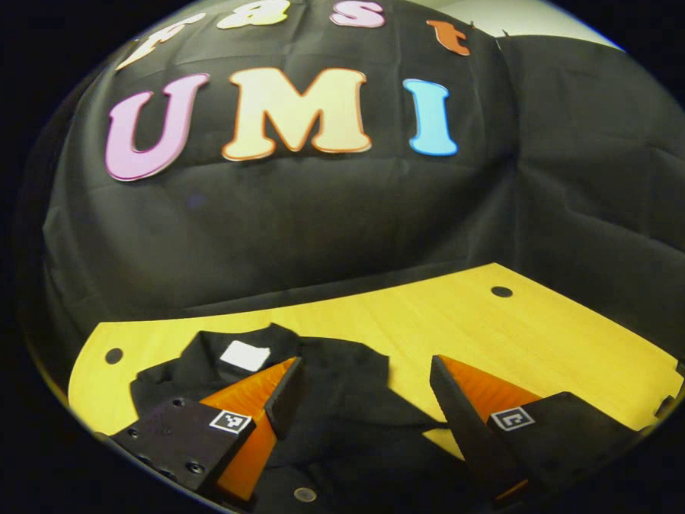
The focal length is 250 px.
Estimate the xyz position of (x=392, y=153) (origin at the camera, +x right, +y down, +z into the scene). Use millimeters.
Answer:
(111, -278, 514)

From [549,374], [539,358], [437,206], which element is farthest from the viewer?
[437,206]

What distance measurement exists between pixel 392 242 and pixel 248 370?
0.457 m

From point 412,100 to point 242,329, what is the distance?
2.275 ft

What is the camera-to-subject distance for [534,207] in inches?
23.01

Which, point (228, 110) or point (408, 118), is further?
point (408, 118)

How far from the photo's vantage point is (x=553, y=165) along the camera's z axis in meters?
0.507

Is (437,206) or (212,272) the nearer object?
(212,272)

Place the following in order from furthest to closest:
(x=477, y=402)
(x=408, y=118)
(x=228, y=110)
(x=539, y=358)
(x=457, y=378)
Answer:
(x=408, y=118) → (x=228, y=110) → (x=539, y=358) → (x=457, y=378) → (x=477, y=402)

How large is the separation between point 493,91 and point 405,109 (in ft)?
1.244

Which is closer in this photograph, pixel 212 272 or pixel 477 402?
pixel 477 402

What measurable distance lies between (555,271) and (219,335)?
101.3 centimetres

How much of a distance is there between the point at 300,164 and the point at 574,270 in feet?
3.046

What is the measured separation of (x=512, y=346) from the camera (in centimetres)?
30.3

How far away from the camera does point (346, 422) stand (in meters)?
0.197

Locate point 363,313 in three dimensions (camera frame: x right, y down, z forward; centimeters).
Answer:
(3.8, 11.6, 42.9)

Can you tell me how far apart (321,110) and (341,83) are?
0.100m

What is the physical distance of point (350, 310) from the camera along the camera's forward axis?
43.8cm

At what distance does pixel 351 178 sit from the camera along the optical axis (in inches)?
20.14

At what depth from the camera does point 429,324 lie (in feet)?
1.275

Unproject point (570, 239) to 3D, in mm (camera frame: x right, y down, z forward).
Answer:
(771, -69, 547)

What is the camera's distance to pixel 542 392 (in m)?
0.193

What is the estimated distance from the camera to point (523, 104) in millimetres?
474
